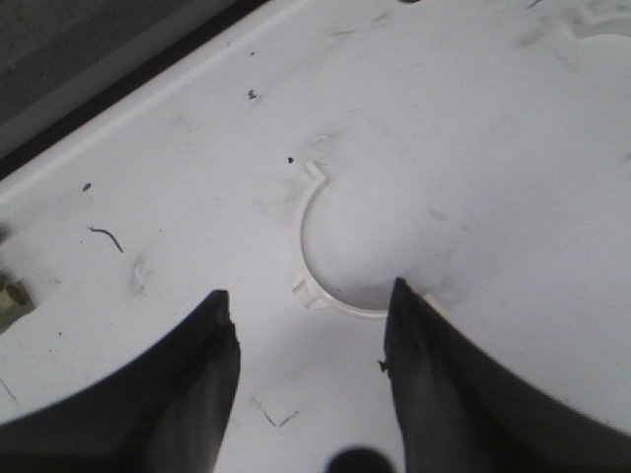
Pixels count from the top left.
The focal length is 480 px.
| the spot at pixel (x=18, y=192) camera distance | 38 centimeters |
| farthest of the spot at pixel (x=383, y=85) and the spot at pixel (x=32, y=89) | the spot at pixel (x=383, y=85) |
| estimated depth of the spot at pixel (x=75, y=251) | 37 centimeters |
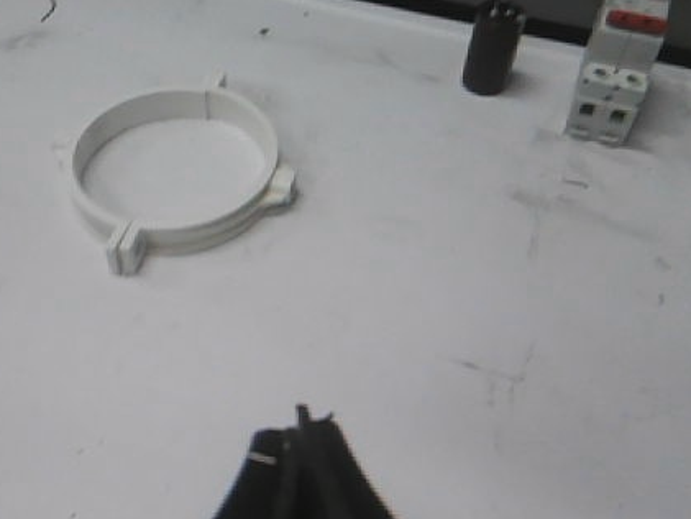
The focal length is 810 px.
| the spot at pixel (x=161, y=82) camera distance | 53 centimeters |
| farthest of the spot at pixel (x=552, y=505) and the spot at pixel (x=168, y=156) | the spot at pixel (x=168, y=156) |
| estimated depth of the spot at pixel (x=452, y=473) | 36 centimeters |
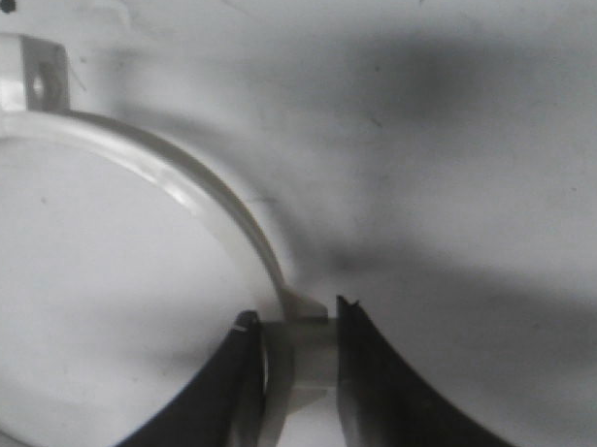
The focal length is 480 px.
| the spot at pixel (x=141, y=18) camera distance | 14 centimeters |
| estimated depth of the spot at pixel (x=526, y=374) | 15 centimeters |
